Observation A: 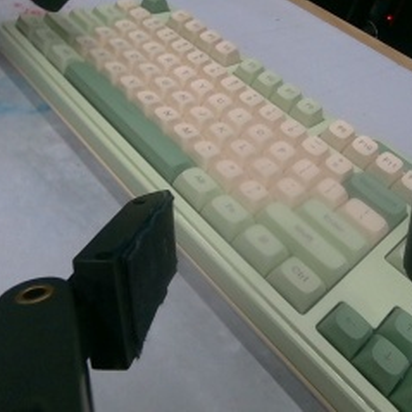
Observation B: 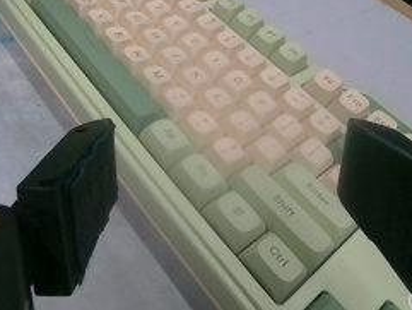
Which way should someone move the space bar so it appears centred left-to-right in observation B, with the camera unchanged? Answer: right
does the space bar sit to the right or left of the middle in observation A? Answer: left
